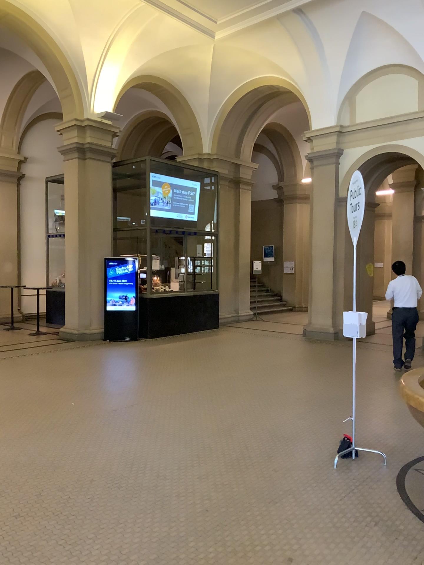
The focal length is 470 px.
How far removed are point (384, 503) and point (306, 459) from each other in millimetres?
793

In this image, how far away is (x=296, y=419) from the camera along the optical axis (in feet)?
16.0

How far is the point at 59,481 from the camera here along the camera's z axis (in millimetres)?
3555

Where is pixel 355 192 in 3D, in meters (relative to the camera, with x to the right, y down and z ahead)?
(1.27, -0.74, 4.14)

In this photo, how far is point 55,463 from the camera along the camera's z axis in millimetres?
3854

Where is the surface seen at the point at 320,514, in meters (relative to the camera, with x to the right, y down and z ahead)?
(0.72, 1.58, 3.12)

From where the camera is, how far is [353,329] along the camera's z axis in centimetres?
395

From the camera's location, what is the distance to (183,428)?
468 cm

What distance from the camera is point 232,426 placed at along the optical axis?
15.5ft

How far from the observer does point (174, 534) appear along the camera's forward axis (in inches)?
113

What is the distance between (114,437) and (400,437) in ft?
8.86

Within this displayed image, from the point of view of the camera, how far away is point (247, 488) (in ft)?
11.4

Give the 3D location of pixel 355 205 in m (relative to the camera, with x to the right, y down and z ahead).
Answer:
(1.28, -0.63, 4.17)

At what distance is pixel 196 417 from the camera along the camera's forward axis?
4.99 metres
